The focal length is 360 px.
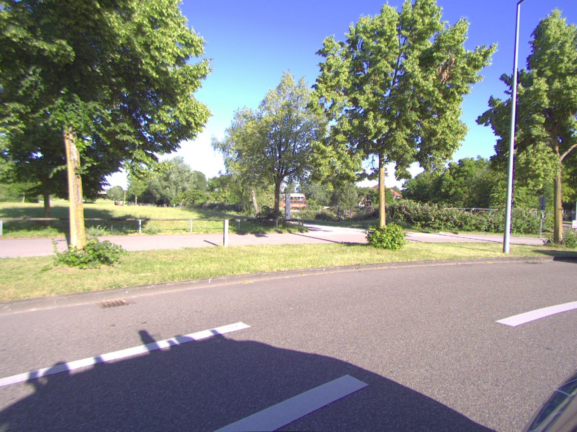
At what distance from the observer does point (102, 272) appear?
691 centimetres

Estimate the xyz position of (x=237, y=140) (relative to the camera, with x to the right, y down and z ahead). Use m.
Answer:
(-3.07, -4.35, 21.21)

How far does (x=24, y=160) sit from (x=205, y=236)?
23.9 feet

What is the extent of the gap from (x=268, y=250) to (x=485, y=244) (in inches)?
425

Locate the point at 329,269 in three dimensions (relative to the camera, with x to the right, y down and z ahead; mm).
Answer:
(1021, 1279, 8924)

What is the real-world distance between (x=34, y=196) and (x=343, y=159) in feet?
42.8

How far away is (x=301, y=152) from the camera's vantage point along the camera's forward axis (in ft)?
60.4

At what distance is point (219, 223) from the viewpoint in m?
19.9

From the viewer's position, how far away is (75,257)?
7.35m

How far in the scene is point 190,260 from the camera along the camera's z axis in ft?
30.1

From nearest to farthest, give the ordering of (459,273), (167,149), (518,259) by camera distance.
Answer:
(459,273), (167,149), (518,259)

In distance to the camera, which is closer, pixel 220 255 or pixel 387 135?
pixel 220 255

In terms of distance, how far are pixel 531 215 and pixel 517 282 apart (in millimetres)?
25837

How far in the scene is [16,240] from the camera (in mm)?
11280

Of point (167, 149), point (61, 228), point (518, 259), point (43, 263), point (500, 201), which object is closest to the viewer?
point (43, 263)

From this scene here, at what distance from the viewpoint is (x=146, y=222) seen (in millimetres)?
17737

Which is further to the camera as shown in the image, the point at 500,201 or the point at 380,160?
the point at 500,201

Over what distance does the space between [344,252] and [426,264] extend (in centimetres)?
262

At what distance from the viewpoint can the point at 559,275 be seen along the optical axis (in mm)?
9218

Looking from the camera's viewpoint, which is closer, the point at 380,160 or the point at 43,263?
the point at 43,263

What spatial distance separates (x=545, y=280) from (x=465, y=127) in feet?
25.5

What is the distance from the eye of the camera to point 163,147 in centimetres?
1035

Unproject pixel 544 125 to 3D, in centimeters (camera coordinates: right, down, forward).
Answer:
(1116, -381, 1592)
